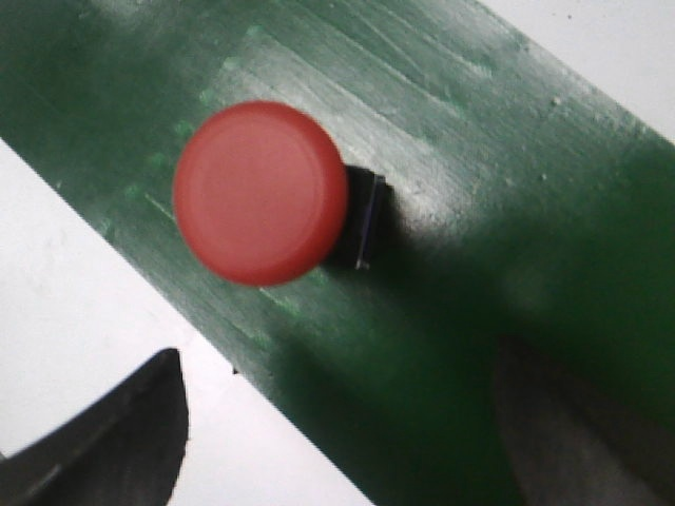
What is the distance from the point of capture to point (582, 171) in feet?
0.535

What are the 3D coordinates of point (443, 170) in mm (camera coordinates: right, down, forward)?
(36, -23, 173)

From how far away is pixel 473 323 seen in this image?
0.554 feet

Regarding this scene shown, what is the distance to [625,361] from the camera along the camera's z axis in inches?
6.28

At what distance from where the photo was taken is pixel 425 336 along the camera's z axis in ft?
0.564

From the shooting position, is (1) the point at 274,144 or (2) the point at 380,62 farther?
(2) the point at 380,62

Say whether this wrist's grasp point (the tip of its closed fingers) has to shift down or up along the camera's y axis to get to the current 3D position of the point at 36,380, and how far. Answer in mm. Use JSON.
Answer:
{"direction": "down", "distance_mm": 42}

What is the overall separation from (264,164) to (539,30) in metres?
0.190

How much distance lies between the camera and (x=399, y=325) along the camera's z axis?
0.174m

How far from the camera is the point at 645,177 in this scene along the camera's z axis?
0.519 ft

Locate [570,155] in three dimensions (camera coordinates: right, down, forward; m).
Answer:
(0.074, -0.027, 0.164)

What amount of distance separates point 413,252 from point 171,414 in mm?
97

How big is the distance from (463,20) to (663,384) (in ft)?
0.426

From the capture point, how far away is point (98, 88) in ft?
0.656

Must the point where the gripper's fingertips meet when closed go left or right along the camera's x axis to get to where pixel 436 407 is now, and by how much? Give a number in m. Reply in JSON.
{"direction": "right", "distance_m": 0.030}

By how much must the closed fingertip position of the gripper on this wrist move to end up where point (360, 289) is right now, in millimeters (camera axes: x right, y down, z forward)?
(6, -15, 61)

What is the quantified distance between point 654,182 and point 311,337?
118mm

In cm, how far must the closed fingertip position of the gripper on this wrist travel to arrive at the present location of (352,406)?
6.5

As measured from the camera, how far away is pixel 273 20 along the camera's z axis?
0.187 metres

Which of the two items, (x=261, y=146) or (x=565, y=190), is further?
(x=565, y=190)

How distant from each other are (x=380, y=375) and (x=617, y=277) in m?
0.080

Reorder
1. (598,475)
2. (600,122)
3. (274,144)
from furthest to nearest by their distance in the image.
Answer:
(600,122) > (274,144) > (598,475)

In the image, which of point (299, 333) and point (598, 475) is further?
point (299, 333)

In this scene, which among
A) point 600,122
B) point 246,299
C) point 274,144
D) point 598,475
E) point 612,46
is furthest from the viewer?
point 612,46

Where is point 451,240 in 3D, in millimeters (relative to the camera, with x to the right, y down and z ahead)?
(39, 0, 171)

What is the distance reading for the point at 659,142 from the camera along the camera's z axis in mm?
158

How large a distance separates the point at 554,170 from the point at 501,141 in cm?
1.9
